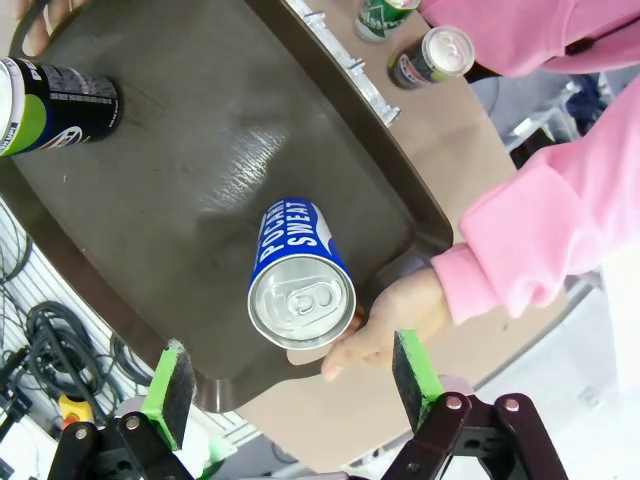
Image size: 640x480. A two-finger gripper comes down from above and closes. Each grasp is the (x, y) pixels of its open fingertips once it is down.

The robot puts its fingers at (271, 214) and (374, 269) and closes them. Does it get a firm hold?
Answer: No

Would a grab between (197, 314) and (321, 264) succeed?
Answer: No

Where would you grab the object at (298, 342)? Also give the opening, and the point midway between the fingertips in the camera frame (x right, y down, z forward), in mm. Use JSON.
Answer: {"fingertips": [[233, 297], [361, 268]], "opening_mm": 85, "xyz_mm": [-15, 22, 231]}

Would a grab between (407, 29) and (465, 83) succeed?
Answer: Yes

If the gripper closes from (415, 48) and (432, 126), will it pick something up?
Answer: No

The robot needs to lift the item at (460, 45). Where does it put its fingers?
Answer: [[420, 25], [454, 87]]

